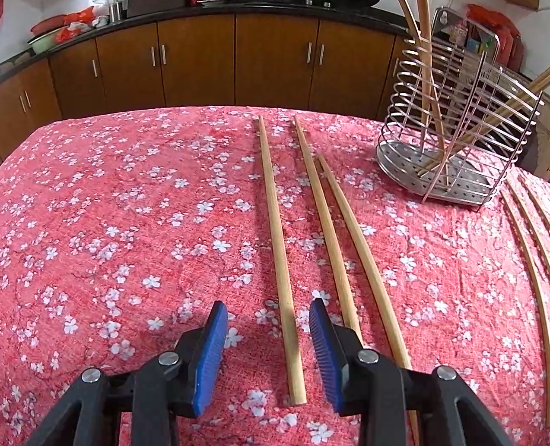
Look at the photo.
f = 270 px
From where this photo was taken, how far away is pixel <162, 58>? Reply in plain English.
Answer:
Pixel <162, 58> appears at a camera distance of 41.2 in.
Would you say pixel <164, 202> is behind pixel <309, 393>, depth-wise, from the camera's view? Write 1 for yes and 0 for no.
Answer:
1
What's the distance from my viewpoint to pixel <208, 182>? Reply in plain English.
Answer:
Pixel <208, 182> has a depth from the camera of 7.8 in.
